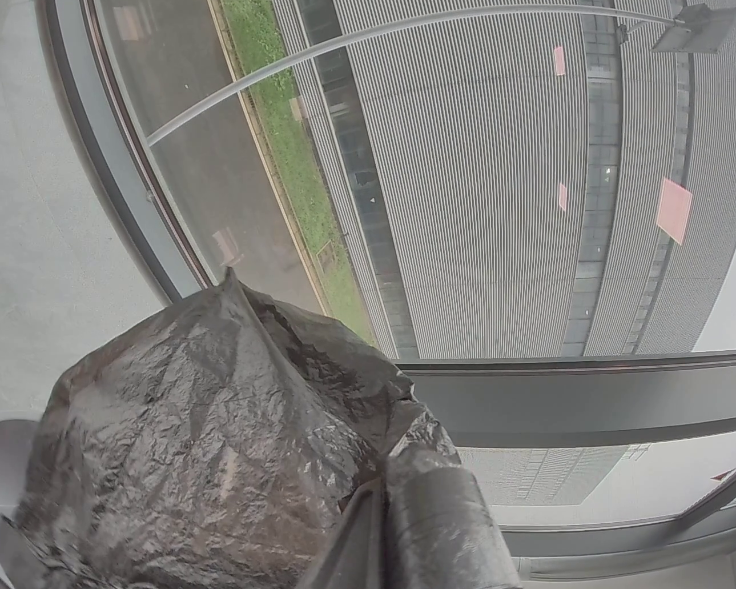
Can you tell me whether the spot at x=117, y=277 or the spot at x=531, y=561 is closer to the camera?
the spot at x=117, y=277
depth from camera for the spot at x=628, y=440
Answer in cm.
around 41.3 centimetres
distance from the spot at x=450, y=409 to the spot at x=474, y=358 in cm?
around 12.9 centimetres
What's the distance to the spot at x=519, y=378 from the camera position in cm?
around 55.2 centimetres
